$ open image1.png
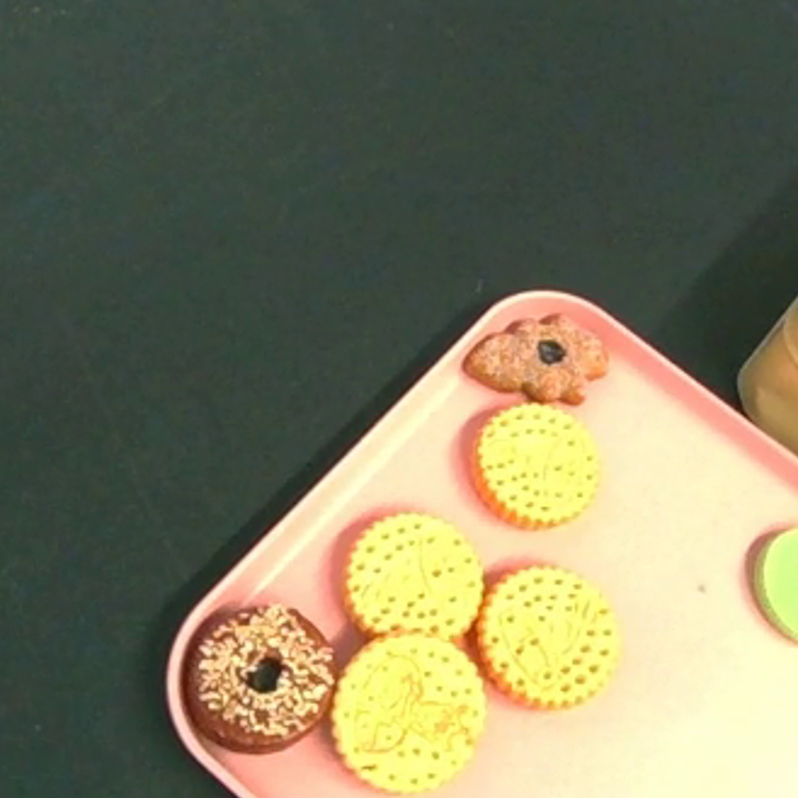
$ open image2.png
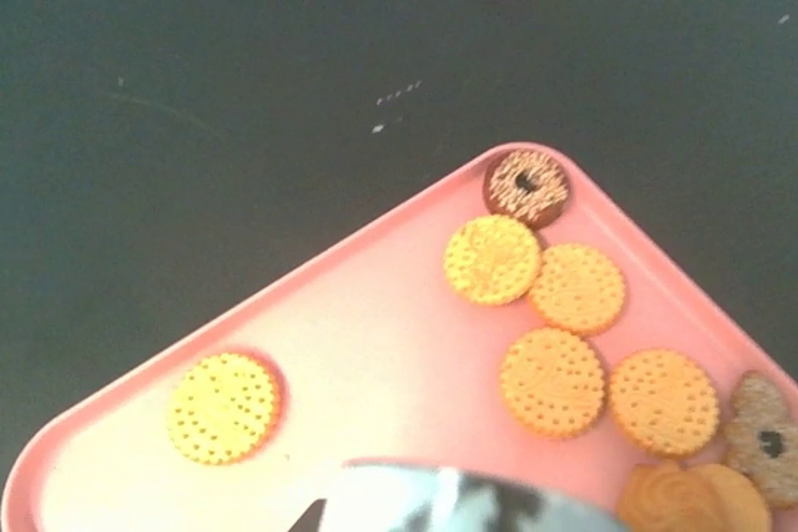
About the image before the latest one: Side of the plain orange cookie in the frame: right.
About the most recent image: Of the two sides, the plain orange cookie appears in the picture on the left.
